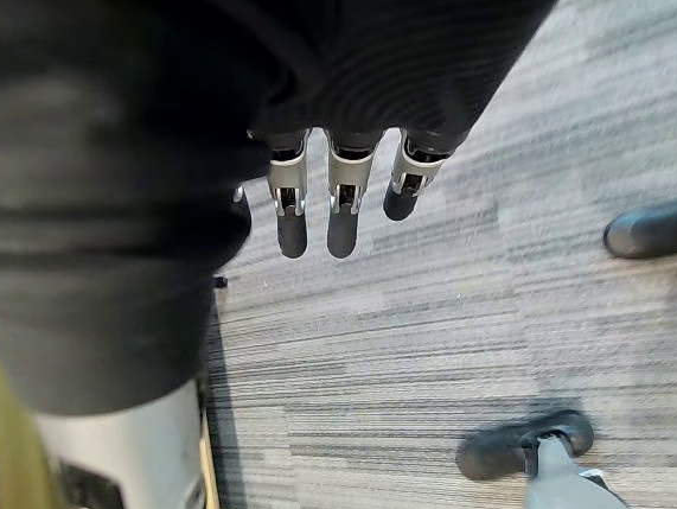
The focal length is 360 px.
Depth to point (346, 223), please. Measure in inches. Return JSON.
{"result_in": 6.5}
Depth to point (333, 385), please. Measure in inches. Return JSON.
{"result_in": 25.3}
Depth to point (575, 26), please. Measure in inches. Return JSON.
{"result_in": 18.6}
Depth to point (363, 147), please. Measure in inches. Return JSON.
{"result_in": 4.5}
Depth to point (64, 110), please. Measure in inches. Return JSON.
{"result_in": 1.4}
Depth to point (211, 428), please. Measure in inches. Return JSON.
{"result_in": 31.2}
